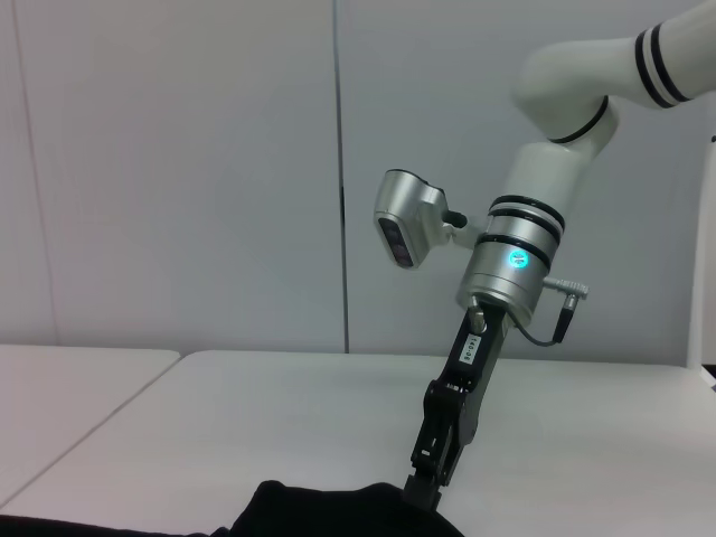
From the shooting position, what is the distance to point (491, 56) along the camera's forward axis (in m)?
0.704

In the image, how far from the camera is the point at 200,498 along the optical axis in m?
0.506

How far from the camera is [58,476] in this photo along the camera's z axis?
0.546 meters

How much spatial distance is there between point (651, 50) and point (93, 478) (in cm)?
50.5

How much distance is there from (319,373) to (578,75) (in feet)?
1.364

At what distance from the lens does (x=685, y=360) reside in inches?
28.94

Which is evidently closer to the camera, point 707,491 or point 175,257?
point 707,491

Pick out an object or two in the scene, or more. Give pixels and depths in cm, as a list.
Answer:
- pale wall (167,167): 79.7 cm

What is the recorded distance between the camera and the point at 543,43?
2.270ft

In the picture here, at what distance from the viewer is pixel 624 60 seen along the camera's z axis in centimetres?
44.6

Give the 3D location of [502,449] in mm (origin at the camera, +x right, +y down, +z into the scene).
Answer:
(126, 146, 566)

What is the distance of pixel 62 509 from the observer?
497 millimetres

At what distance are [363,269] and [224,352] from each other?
0.198 meters

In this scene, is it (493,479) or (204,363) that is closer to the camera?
(493,479)

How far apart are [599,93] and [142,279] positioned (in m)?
0.575

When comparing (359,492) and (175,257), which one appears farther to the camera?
(175,257)

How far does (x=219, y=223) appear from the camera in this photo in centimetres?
80.2

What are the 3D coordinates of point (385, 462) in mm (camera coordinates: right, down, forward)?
(28, 153, 550)
